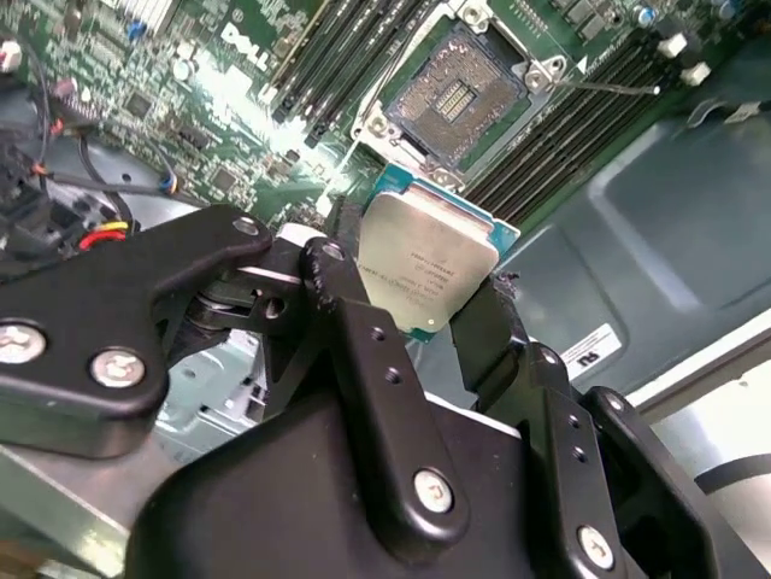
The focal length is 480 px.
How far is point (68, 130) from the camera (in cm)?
26.3
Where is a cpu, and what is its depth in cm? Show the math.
Location: (429, 259)
Edges: (360, 224), (476, 289)
Size in pixels = √((476 − 360)² + (289 − 224)²) = 133 px
Actual size ≈ 4.2 cm
Depth = focal length × actual size ÷ size in pixels = 480 × 4.2 ÷ 133 = 15.2 cm
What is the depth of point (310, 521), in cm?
5.8
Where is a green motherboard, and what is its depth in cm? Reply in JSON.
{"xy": [217, 109], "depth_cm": 26.1}
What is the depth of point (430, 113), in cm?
25.6
